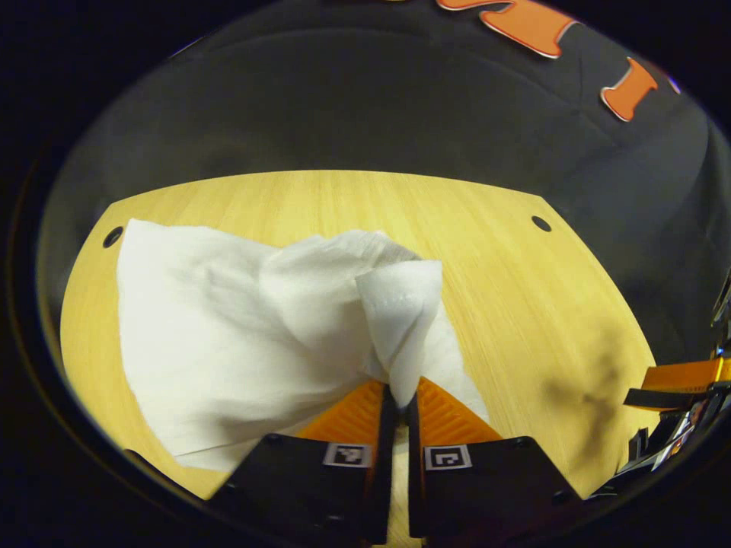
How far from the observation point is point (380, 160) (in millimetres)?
363

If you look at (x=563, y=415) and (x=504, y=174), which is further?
(x=504, y=174)

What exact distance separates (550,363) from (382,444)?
9.85 inches

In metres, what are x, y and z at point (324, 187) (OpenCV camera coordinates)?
(-0.071, -0.159, 0.374)

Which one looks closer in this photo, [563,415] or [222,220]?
[563,415]

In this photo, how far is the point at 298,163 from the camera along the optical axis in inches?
13.96

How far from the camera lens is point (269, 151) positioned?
1.055 feet

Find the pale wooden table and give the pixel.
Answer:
[527, 304]

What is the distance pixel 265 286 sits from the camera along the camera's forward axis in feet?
0.703

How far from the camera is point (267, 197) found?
1.154 feet

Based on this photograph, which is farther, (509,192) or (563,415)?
(509,192)

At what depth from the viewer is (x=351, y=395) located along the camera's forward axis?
0.122 m

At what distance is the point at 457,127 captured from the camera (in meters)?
0.296

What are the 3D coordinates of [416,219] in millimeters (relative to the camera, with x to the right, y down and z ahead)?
(73, -92, 346)

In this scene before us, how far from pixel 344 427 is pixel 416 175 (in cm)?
44.8

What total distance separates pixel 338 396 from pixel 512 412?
17.5cm

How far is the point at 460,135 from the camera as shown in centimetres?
31.2

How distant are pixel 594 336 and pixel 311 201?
49.6 cm
